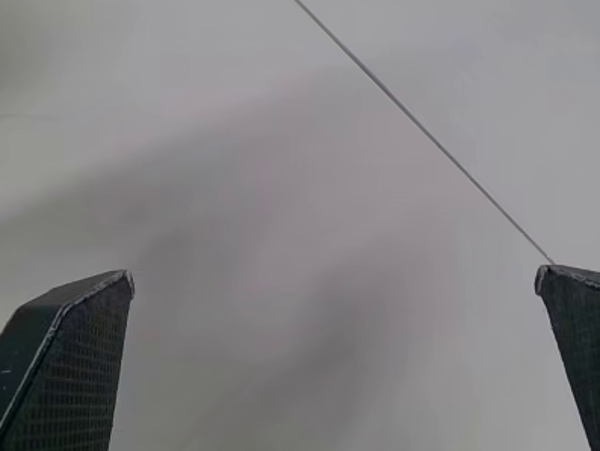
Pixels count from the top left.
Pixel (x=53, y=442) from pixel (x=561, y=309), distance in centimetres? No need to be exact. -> 8 cm.
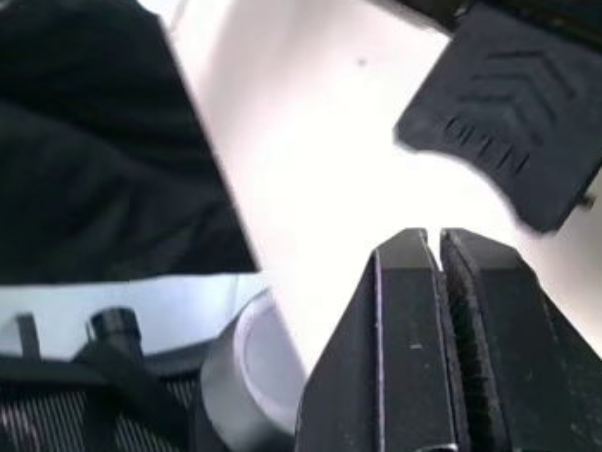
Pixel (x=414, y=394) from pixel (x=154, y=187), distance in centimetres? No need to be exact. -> 86 cm.
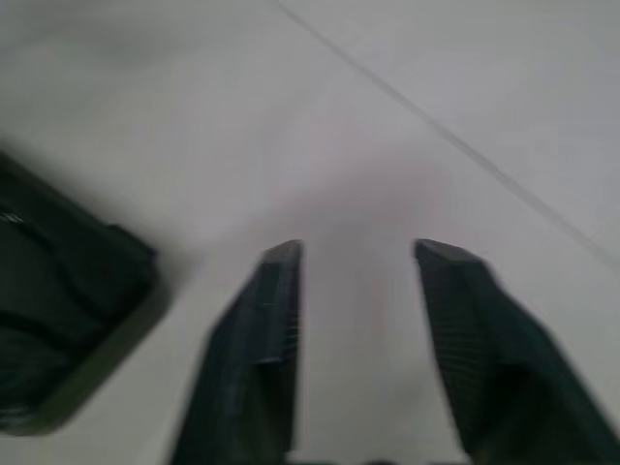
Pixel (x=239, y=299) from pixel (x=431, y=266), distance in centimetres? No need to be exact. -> 5 cm.
